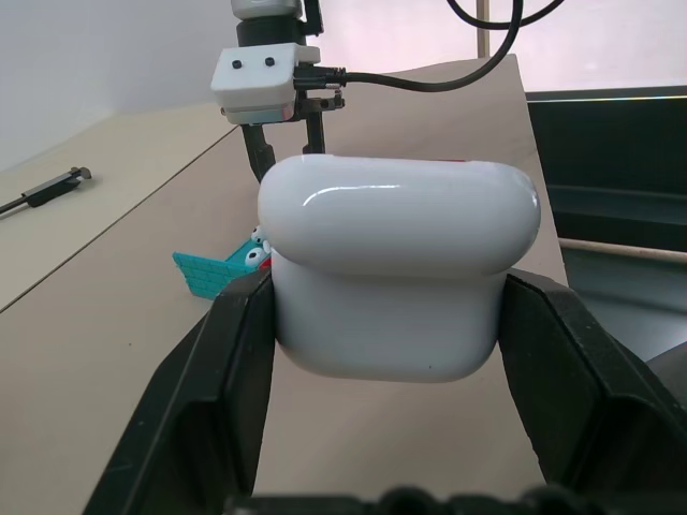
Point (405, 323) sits 88 mm from the camera.
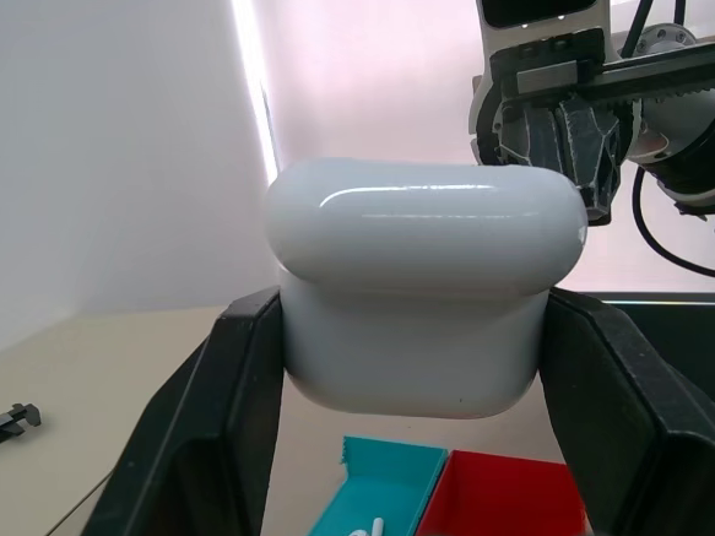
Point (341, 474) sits 314 mm from the camera.
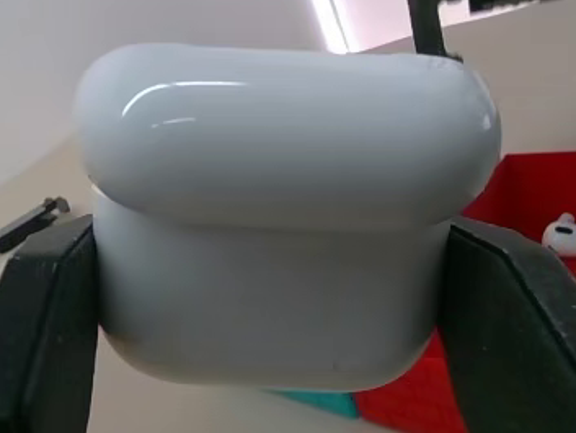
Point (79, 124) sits 75 mm from the camera.
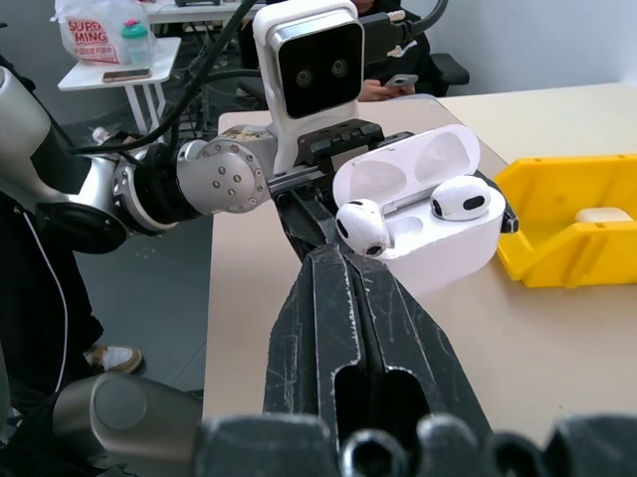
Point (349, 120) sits 197 mm from the camera.
